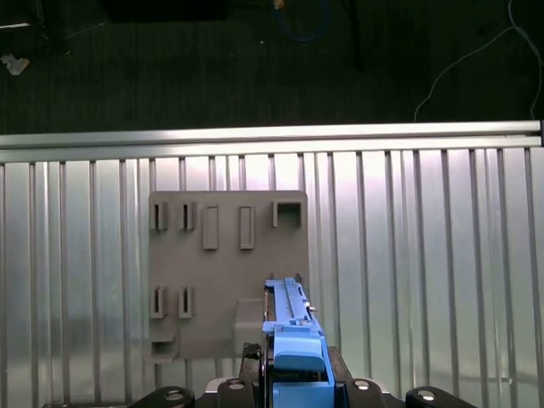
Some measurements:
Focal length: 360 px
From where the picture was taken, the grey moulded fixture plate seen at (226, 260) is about 456 millimetres away.
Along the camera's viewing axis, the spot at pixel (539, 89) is 1371 millimetres out.
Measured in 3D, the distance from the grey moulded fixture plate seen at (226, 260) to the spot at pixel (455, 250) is 313 millimetres.
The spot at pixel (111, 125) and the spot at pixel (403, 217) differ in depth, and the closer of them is the spot at pixel (403, 217).
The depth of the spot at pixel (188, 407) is 96 millimetres.
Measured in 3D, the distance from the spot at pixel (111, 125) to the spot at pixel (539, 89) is 1634 millimetres.
